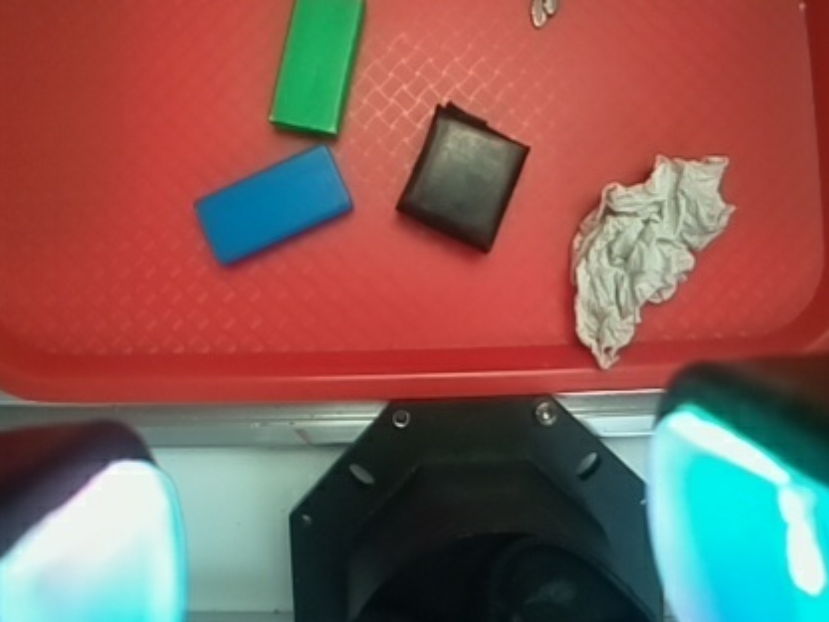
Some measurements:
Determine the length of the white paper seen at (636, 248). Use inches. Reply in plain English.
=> About 3.5 inches.
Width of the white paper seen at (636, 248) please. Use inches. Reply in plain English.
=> 1.9 inches wide.
